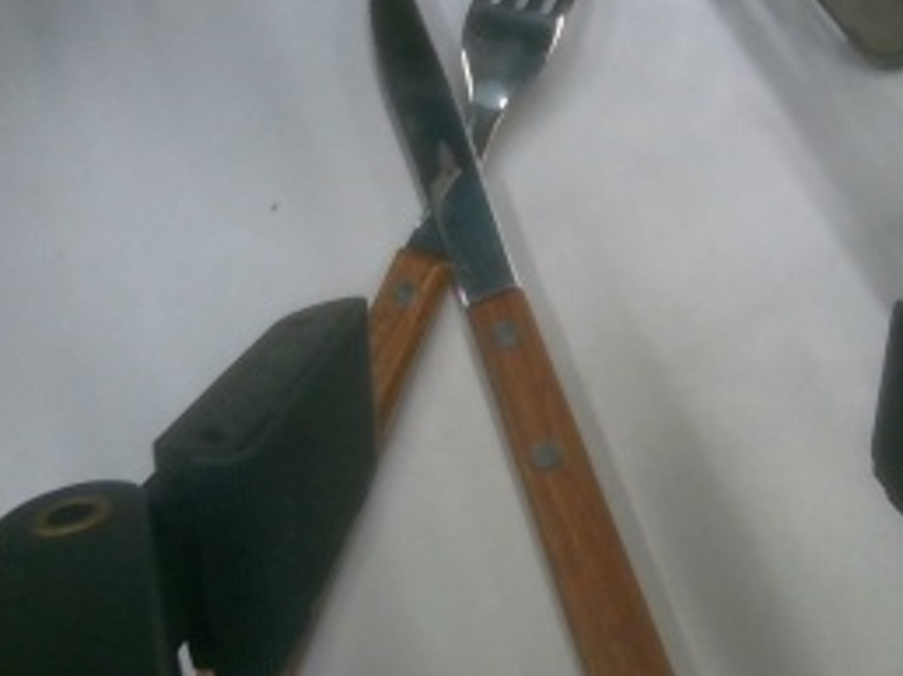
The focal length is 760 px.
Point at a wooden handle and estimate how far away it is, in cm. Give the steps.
Location: (621, 653)
Edges: (534, 521), (603, 497)
Apparent span = √((603 - 534)² + (521 - 497)²) = 73 px
True span ≈ 1.5 cm
Distance = focal length × true span / apparent span = 760 × 1.5 / 73 = 15.6 cm
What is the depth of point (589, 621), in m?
0.146
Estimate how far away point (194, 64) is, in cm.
20.8
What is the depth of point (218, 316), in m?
0.183
